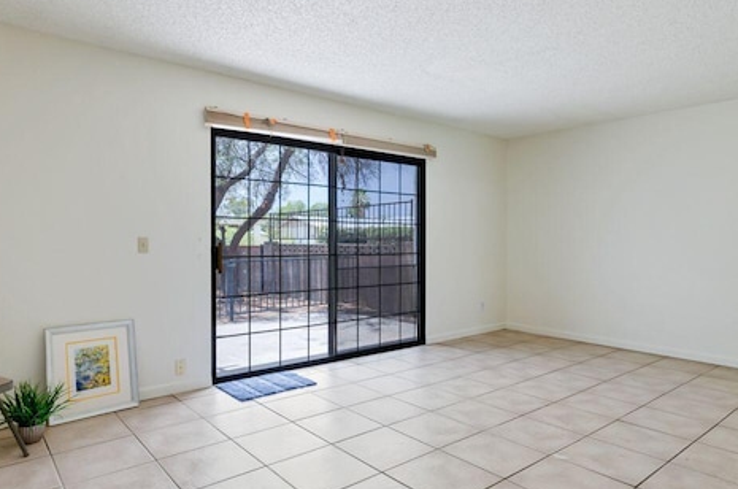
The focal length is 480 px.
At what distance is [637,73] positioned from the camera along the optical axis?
3892 mm

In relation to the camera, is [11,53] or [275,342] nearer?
[11,53]

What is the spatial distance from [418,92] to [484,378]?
2560 mm

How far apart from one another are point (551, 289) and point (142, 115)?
4.86m

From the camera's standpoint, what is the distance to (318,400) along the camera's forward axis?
11.6 feet

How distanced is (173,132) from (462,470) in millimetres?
2984

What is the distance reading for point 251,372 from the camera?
4094 mm

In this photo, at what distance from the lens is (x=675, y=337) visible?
504cm

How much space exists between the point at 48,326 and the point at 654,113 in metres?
5.71

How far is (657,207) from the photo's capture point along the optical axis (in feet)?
16.7

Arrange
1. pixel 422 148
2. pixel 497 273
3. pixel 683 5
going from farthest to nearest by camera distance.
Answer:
pixel 497 273 > pixel 422 148 > pixel 683 5

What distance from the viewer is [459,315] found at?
19.2ft

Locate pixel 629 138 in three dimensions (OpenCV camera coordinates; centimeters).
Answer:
(276, -113, 526)

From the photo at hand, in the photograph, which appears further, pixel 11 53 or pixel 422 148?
pixel 422 148

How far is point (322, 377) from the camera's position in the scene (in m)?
4.16

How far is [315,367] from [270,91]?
250 cm

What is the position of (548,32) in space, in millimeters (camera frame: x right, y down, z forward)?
(1145, -1365, 3110)

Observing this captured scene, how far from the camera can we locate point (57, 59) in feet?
9.97

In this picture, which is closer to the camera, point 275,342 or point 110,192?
point 110,192

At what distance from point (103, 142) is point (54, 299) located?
111 cm

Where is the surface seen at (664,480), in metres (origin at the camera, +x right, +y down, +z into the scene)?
(1.44, 1.15, 2.49)

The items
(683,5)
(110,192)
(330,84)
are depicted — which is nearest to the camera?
(683,5)

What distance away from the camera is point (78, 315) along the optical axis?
318 centimetres
